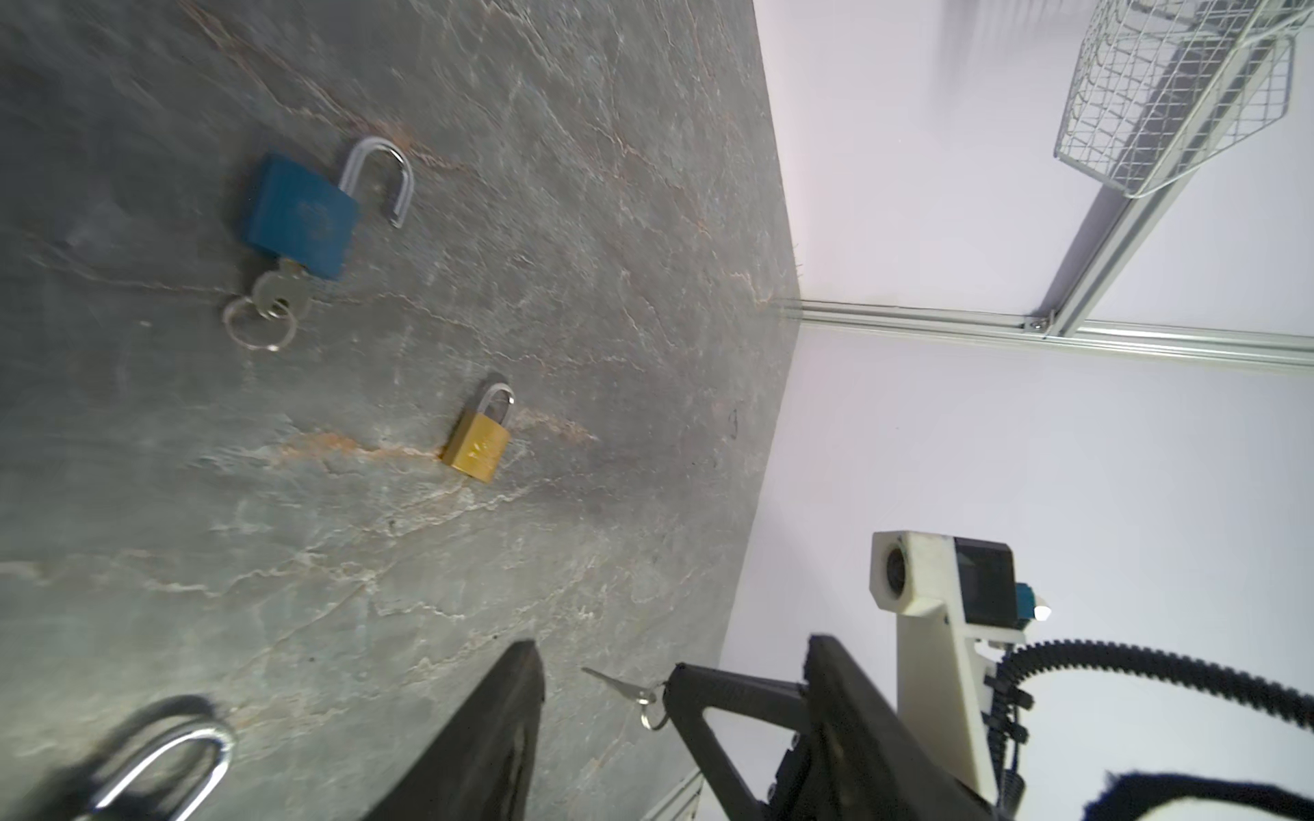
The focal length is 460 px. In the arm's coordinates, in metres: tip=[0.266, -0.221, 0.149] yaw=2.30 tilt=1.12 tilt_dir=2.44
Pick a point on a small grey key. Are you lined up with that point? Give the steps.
Small grey key: pixel (285, 289)
Where the gripper would land if lowered straight down: (282, 509)
Gap right in the picture: about 0.015 m
Gap up in the picture: about 0.063 m
Picture right, in the arm's axes = (cos(yaw), sin(yaw)) = (cos(2.30), sin(2.30)) = (-0.666, 0.746)
Picture up, in the arm's axes = (-sin(yaw), cos(yaw)) = (-0.746, -0.666)
Move = gap right * picture right + gap up * picture up = 0.015 * (-0.666, 0.746) + 0.063 * (-0.746, -0.666) = (-0.057, -0.031) m
Target = tip + move = (0.266, -0.221) + (-0.057, -0.031) = (0.209, -0.252) m
Distance to move = sqrt((-0.057)^2 + (-0.031)^2) = 0.065 m
Lined up (within 0.02 m)? 0.065 >= 0.02, so no
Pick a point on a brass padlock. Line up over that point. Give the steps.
Brass padlock: pixel (481, 437)
Where the gripper would land if lowered straight down: (282, 509)
Gap right in the picture: about 0.072 m
Gap up in the picture: about -0.002 m
Picture right, in the arm's axes = (cos(yaw), sin(yaw)) = (cos(2.30), sin(2.30)) = (-0.666, 0.746)
Picture up, in the arm's axes = (-sin(yaw), cos(yaw)) = (-0.746, -0.666)
Move = gap right * picture right + gap up * picture up = 0.072 * (-0.666, 0.746) + (-0.002) * (-0.746, -0.666) = (-0.046, 0.055) m
Target = tip + move = (0.266, -0.221) + (-0.046, 0.055) = (0.220, -0.166) m
Distance to move = sqrt((-0.046)^2 + 0.055^2) = 0.072 m
Lined up already (within 0.02 m)? 0.072 >= 0.02, so no
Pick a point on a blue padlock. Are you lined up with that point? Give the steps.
Blue padlock: pixel (303, 217)
Where the gripper would land if lowered straight down: (282, 509)
Gap right in the picture: about 0.019 m
Gap up in the picture: about 0.082 m
Picture right, in the arm's axes = (cos(yaw), sin(yaw)) = (cos(2.30), sin(2.30)) = (-0.666, 0.746)
Picture up, in the arm's axes = (-sin(yaw), cos(yaw)) = (-0.746, -0.666)
Move = gap right * picture right + gap up * picture up = 0.019 * (-0.666, 0.746) + 0.082 * (-0.746, -0.666) = (-0.074, -0.040) m
Target = tip + move = (0.266, -0.221) + (-0.074, -0.040) = (0.192, -0.261) m
Distance to move = sqrt((-0.074)^2 + (-0.040)^2) = 0.084 m
Lined up (within 0.02 m)? 0.084 >= 0.02, so no
